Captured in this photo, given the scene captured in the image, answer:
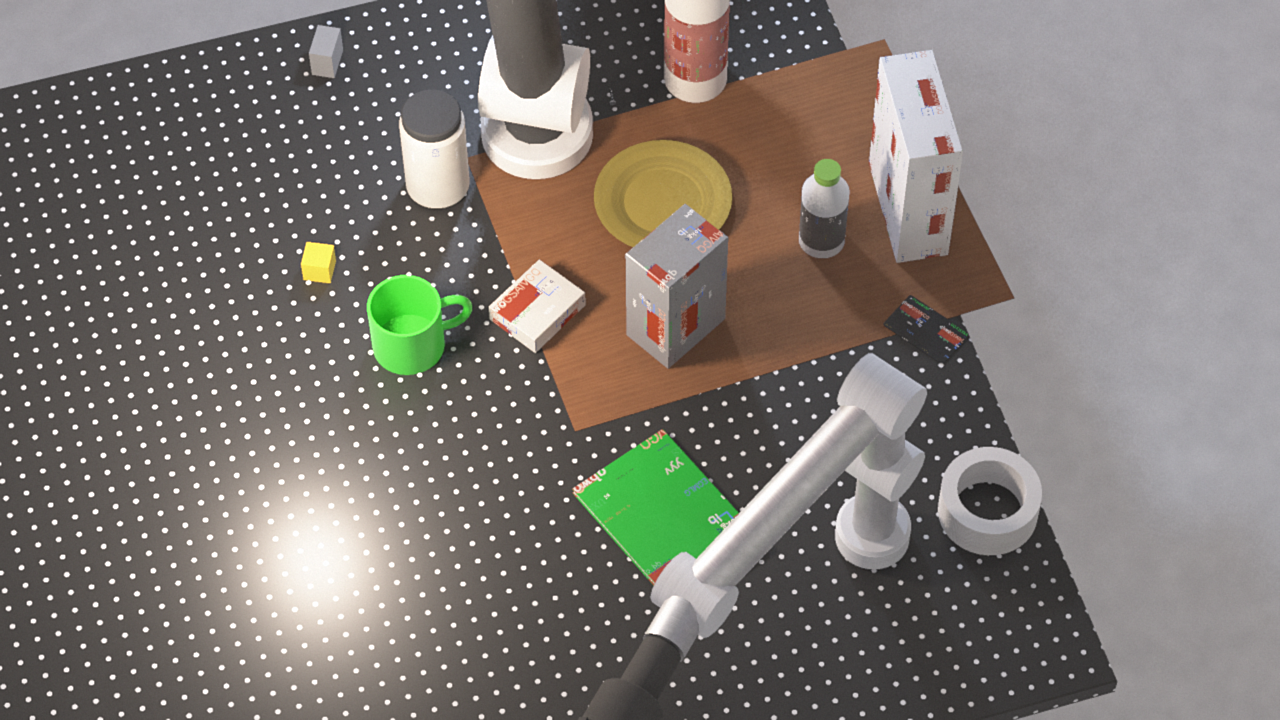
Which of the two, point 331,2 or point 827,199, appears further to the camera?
point 331,2

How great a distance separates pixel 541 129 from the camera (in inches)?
143.00

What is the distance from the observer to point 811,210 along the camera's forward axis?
353.9 centimetres

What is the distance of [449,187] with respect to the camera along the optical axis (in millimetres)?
3615

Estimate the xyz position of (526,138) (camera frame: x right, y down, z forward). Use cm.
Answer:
(-13.4, -26.1, 364.9)

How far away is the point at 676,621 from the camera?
315.0 cm

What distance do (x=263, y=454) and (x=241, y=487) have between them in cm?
4.8

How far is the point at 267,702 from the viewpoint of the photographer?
10.845ft

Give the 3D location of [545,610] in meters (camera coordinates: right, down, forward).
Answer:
(-0.103, 0.273, 3.364)

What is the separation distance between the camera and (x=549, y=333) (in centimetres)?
354.0

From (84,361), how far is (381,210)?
1.286ft

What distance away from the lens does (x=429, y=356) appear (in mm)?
3512

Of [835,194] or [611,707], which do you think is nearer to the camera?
[611,707]

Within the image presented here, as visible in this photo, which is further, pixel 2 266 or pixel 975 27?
pixel 975 27

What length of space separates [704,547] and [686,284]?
0.29 m

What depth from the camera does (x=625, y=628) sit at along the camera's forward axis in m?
3.35

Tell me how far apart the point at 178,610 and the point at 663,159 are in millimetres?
799
